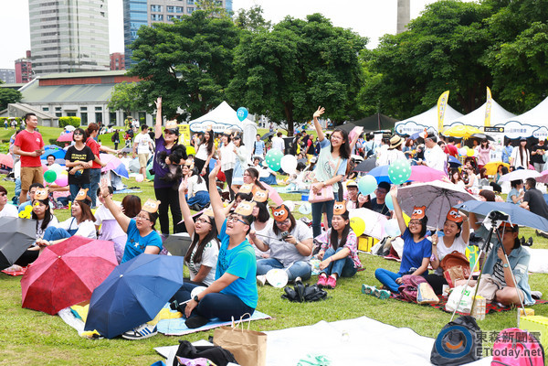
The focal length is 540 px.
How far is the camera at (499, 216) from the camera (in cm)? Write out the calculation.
Edge pixels: (488, 215), (509, 216)
Actual size ≈ 18.4 cm
Apparent size = √((509 - 488)² + (216 - 215)²) = 21 px
Depth = focal length × actual size / apparent size = 540 × 18.4 / 21 = 473.1 cm
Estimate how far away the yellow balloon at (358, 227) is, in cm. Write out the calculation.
Edge pixels: (357, 216), (357, 236)
Actual size ≈ 29.4 cm
Apparent size = 236 - 216 = 20 px
Depth = focal length × actual size / apparent size = 540 × 29.4 / 20 = 793.8 cm
